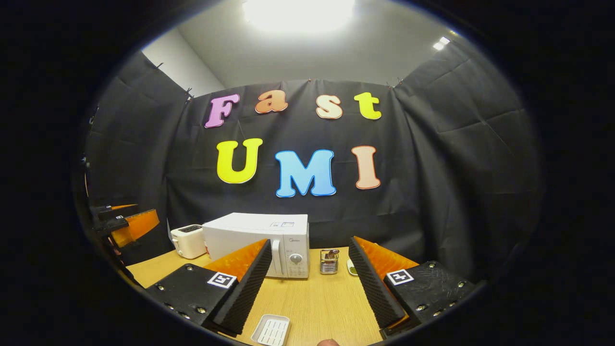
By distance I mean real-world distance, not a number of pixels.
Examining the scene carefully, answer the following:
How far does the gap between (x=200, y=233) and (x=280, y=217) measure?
44.8cm

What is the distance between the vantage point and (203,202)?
847 millimetres

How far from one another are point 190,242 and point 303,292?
57.3cm

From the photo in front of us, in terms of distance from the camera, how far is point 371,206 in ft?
2.844

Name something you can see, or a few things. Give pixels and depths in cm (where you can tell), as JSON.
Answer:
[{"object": "white toaster", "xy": [188, 240], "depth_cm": 50.3}, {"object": "metal wire holder", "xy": [329, 262]}, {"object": "small white ribbed tray", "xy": [271, 330]}, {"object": "microwave", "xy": [256, 229], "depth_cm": 49.2}]

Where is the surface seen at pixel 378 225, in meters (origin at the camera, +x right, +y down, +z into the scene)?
(0.433, 0.346, 0.842)

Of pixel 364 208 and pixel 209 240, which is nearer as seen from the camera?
pixel 209 240

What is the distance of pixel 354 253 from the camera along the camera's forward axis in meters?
0.124

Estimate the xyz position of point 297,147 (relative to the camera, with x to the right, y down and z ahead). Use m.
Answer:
(-0.070, -0.195, 0.920)

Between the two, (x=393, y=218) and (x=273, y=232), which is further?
(x=393, y=218)

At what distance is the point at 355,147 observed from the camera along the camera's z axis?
928 millimetres

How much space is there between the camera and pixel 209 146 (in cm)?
90.0

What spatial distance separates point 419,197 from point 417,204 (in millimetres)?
57

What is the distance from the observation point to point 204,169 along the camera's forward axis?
34.51 inches

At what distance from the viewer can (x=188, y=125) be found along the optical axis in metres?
0.925

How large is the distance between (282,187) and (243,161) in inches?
12.23

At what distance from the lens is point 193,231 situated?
1.865 ft

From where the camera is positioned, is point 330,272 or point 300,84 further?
point 300,84
